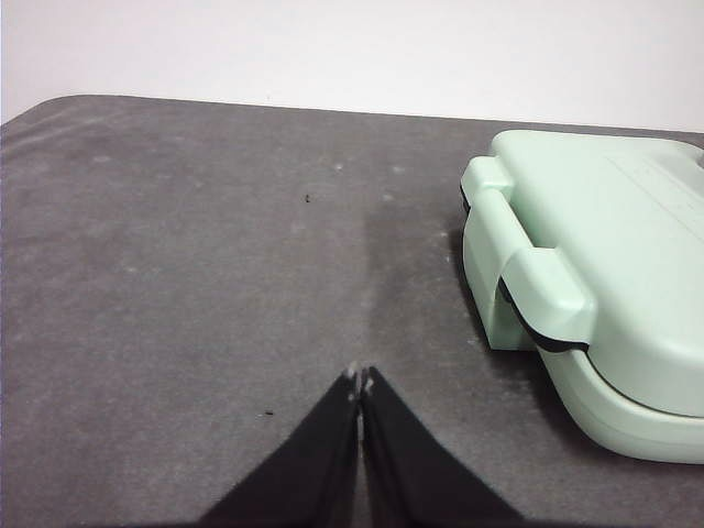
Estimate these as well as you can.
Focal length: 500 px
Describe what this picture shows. A pale mint-green, rounded appliance with a lid and front handle sits partly in view on the right of a dark grey surface, with dark gripper tips at the bottom and a white background behind.
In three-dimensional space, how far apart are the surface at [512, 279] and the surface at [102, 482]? 21 cm.
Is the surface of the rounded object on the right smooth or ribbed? Smooth
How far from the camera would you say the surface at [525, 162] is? 33 cm.
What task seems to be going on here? No clear task is visible, as the gripper is over the table and not touching the object on the right.
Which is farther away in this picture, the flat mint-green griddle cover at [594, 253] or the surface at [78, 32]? The surface at [78, 32].
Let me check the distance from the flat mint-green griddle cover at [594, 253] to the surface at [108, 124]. 55 cm.
